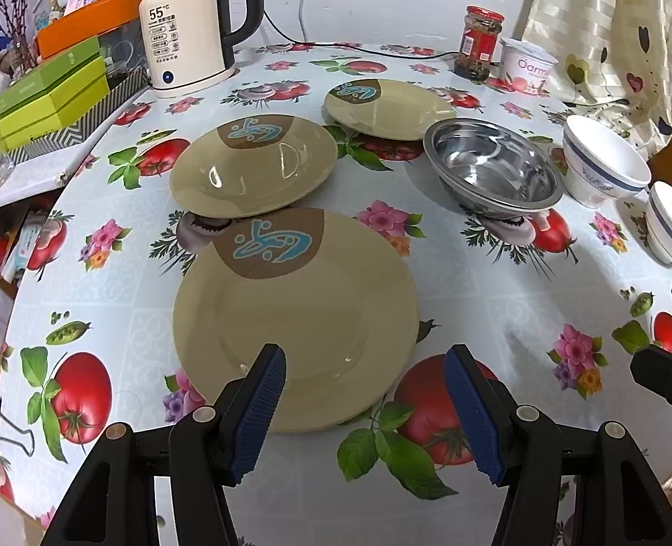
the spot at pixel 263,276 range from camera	8.1 in.
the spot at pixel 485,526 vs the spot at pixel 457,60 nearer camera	The spot at pixel 485,526.
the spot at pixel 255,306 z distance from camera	7.6 in.
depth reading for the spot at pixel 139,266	8.4 in.
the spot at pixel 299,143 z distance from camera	11.0 in.
